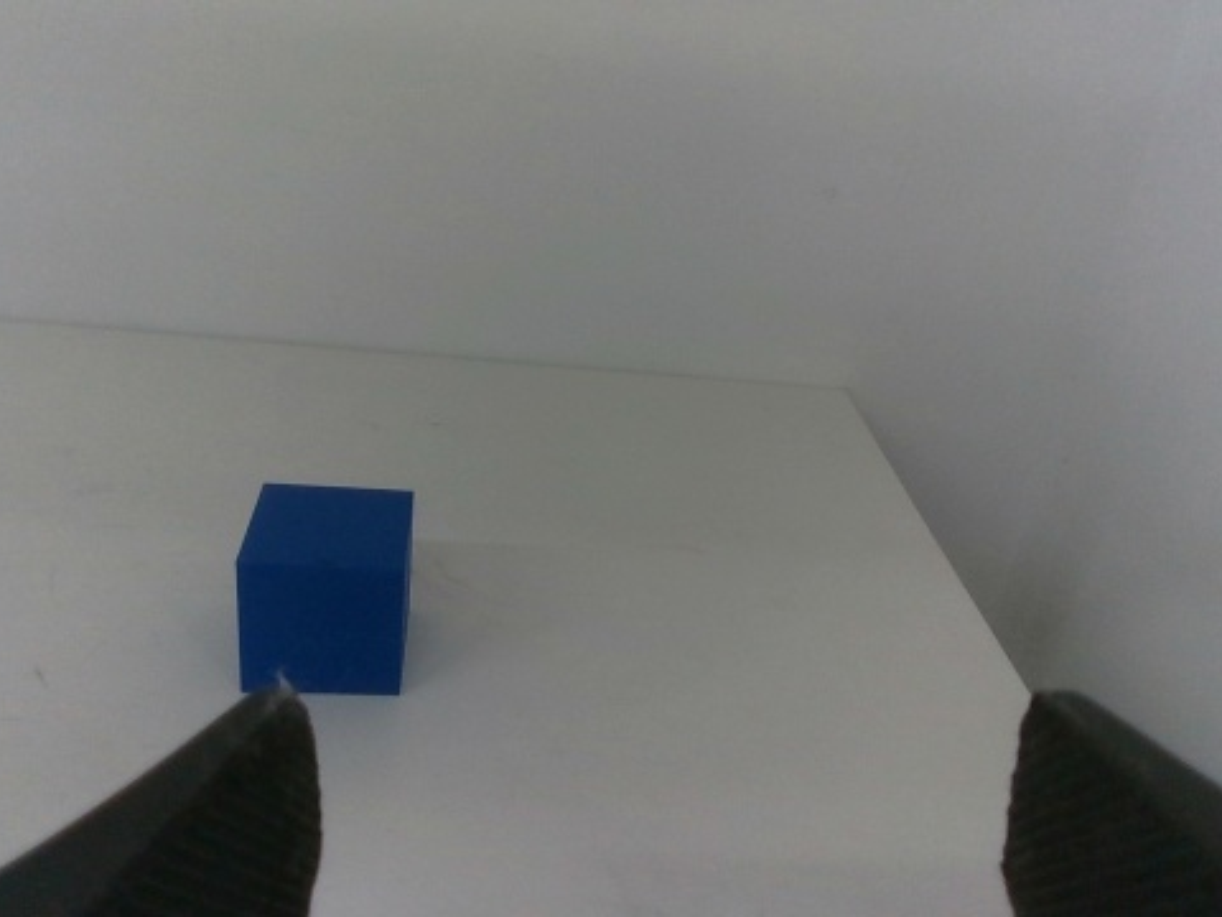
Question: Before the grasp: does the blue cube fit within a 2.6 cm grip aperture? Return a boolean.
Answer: false

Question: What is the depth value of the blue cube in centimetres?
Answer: 36.5 cm

